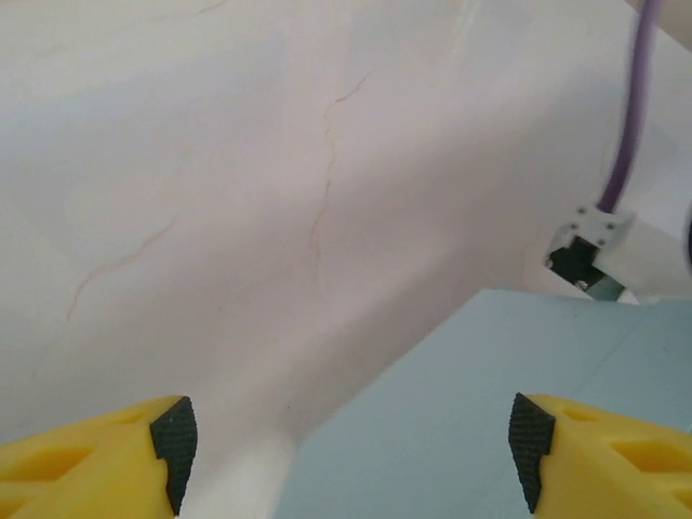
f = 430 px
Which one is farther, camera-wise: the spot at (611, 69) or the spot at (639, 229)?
The spot at (611, 69)
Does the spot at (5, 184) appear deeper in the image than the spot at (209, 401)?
Yep
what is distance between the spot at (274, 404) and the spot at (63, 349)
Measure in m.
About 0.133 m
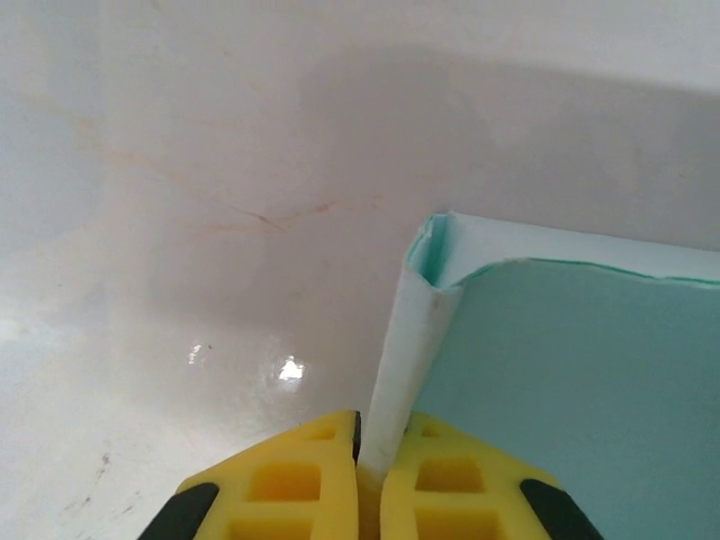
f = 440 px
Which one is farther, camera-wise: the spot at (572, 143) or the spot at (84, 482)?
The spot at (84, 482)
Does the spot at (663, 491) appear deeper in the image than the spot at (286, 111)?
Yep
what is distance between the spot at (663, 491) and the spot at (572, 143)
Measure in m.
About 0.089 m
